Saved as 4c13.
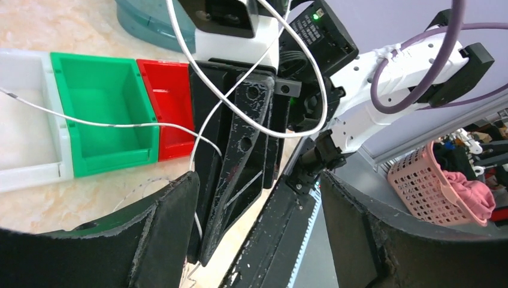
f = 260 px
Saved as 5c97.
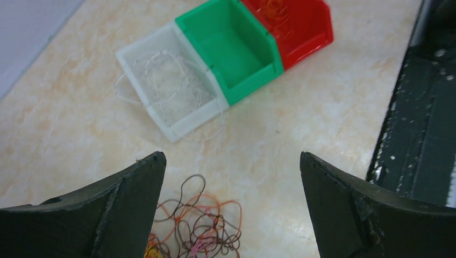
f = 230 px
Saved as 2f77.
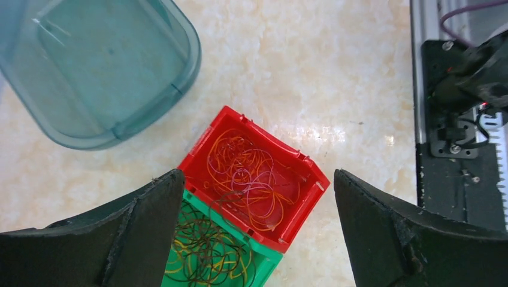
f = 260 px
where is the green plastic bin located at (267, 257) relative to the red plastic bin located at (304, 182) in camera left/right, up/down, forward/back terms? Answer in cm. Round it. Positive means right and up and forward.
(-5, -9, -4)

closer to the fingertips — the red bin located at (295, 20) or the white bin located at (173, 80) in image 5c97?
white bin

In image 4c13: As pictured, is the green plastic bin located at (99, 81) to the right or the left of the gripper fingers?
left

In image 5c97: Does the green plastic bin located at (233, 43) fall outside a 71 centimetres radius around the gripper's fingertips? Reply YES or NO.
NO.

